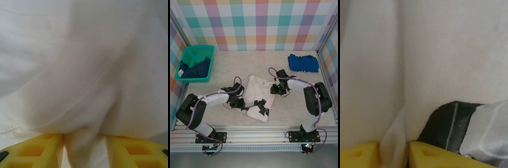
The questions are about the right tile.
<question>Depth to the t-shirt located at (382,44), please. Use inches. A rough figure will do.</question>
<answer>Estimated at 3 in.</answer>
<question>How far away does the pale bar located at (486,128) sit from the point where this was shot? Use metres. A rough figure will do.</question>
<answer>0.10 m from the camera.</answer>
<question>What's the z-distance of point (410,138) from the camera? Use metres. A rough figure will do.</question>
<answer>0.09 m.</answer>
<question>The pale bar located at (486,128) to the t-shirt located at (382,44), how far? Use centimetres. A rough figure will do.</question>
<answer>My estimate is 5 cm.</answer>
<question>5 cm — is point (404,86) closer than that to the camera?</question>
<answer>no</answer>
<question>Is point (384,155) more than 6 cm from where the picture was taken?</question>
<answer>yes</answer>
